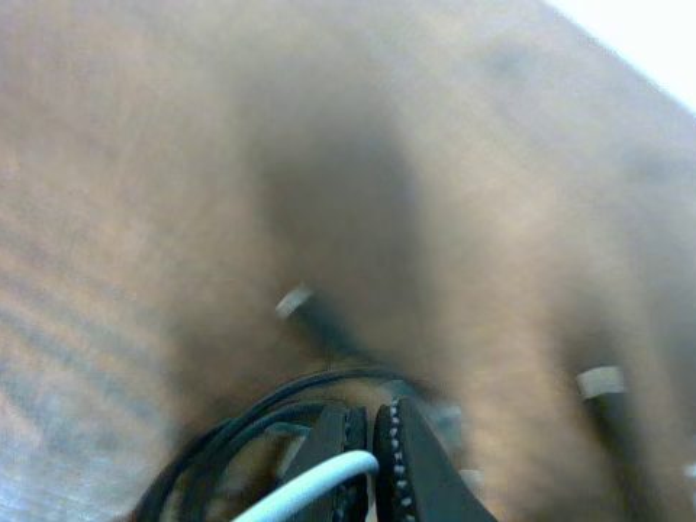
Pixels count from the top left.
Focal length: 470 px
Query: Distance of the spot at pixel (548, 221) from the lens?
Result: 0.240 m
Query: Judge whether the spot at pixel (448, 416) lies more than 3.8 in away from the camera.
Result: yes
